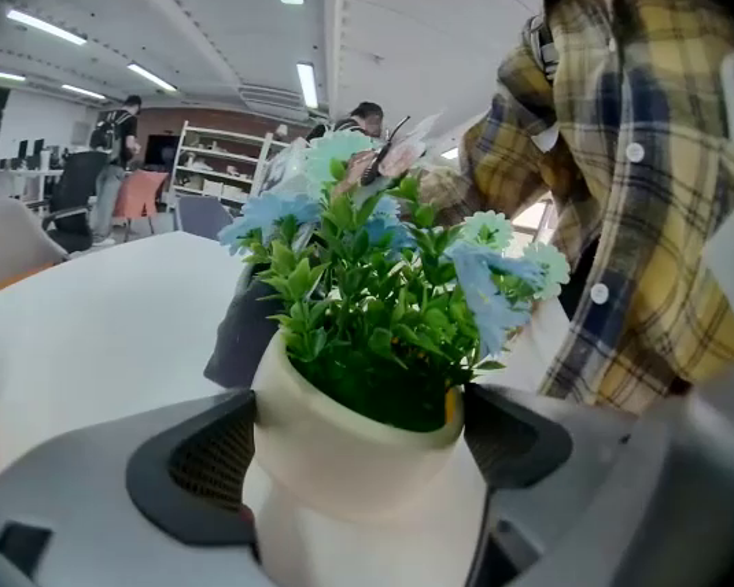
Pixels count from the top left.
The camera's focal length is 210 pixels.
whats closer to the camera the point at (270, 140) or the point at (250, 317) The point at (250, 317).
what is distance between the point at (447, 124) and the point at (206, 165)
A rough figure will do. About 16 feet.
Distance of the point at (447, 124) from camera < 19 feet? Yes.
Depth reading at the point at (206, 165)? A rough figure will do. About 11 feet.
